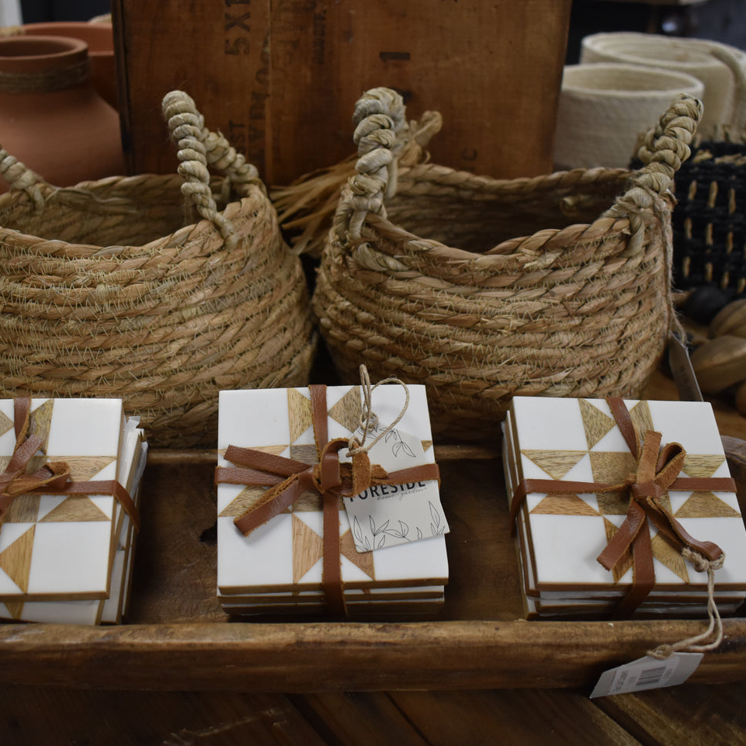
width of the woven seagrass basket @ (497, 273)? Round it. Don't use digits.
nineteen centimetres
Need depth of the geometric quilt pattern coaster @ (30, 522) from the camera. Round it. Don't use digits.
fifty-five centimetres
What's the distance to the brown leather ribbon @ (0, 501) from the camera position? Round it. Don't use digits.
fifty-four centimetres
